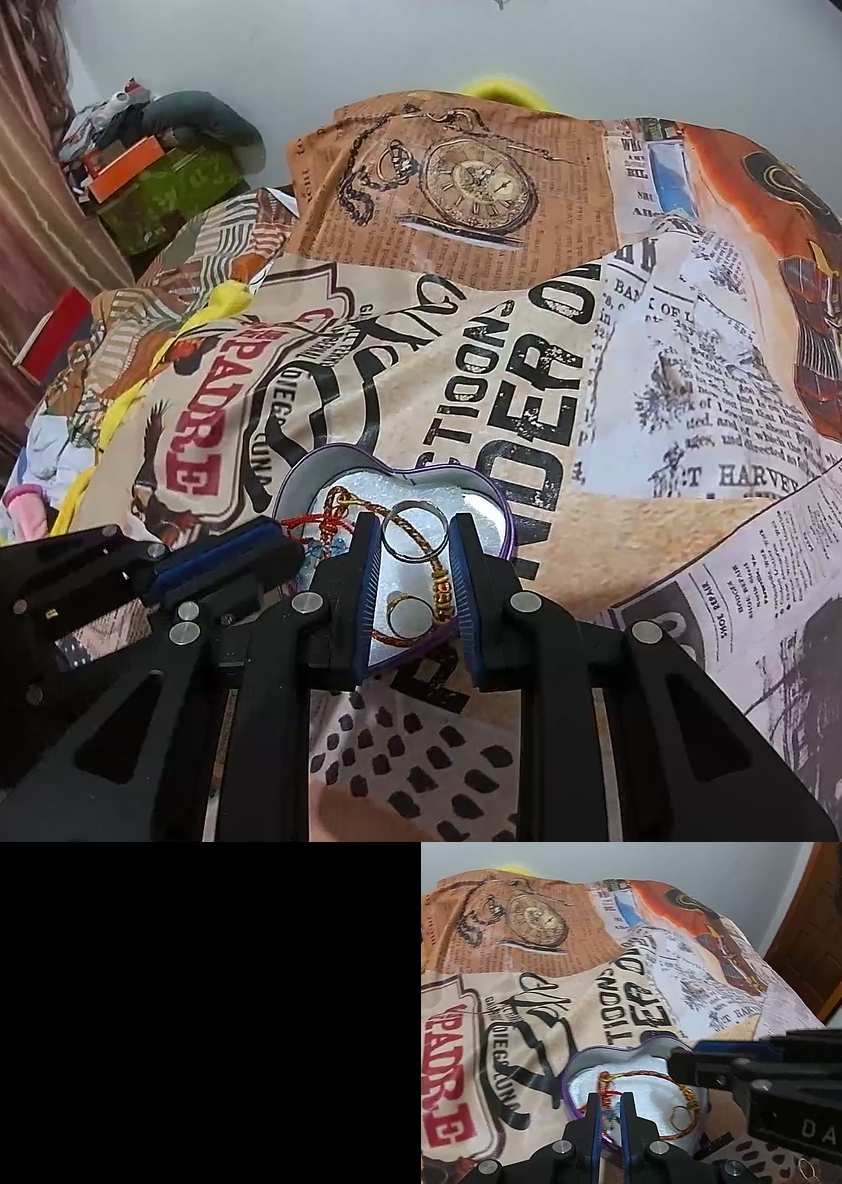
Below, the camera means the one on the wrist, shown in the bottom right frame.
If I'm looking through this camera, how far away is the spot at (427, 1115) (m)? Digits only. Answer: 0.101
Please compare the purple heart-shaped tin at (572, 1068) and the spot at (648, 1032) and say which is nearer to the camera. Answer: purple heart-shaped tin at (572, 1068)
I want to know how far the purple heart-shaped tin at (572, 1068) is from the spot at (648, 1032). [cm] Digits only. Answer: 8.9
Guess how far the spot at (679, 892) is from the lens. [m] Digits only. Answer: 0.622
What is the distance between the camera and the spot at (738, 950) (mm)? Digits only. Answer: 502
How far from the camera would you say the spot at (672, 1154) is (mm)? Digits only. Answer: 70
